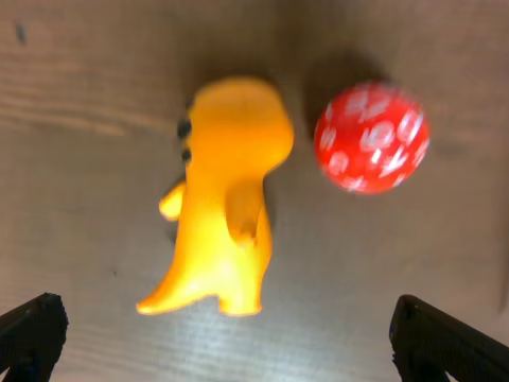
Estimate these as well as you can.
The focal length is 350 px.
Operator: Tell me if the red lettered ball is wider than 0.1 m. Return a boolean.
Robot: False
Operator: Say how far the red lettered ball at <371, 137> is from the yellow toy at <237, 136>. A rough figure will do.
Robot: Approx. 0.07 m
